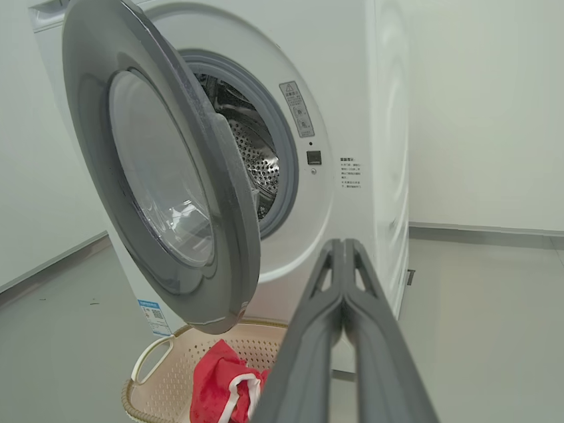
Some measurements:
Question: For this image, determine the depth of the door seen at (171, 179).
Answer: 0.645 metres

Question: For this image, determine the depth of the steel drum seen at (255, 160).
Answer: 0.569 metres

Question: For this image, determine the depth of the basket seen at (171, 392).
Answer: 0.617 metres

Question: For this image, determine the depth of pixel (481, 49).
Answer: 0.841 metres

